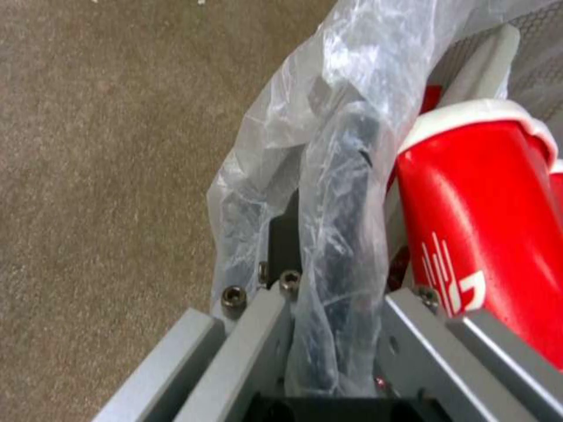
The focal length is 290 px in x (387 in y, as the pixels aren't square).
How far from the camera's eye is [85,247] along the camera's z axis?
305 millimetres

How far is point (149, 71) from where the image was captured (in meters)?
0.395

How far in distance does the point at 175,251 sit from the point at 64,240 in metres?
0.111

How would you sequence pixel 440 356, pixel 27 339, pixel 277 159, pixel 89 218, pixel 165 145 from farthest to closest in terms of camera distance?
pixel 165 145
pixel 89 218
pixel 27 339
pixel 277 159
pixel 440 356

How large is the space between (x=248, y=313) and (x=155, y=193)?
1.010 feet

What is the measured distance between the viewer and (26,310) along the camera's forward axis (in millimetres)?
272

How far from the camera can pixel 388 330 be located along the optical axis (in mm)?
89

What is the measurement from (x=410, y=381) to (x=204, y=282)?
29.9 cm

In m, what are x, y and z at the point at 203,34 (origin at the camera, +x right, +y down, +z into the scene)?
(-0.122, -0.213, 0.455)

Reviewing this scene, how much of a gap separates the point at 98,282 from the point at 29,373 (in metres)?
0.079

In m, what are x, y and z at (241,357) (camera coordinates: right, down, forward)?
(-0.009, 0.026, 0.069)

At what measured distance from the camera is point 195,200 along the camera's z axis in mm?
371

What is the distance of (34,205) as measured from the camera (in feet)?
0.972

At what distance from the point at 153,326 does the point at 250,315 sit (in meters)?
0.274

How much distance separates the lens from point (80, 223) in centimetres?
30.9

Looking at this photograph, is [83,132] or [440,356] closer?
[440,356]

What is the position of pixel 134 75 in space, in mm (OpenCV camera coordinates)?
(-196, -138, 382)

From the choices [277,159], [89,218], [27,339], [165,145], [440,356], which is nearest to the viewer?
[440,356]

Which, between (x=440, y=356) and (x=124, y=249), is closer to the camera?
(x=440, y=356)

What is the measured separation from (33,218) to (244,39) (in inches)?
13.90

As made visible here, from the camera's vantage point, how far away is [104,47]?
0.375 meters

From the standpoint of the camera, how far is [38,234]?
291 mm

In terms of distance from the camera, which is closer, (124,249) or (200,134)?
(124,249)
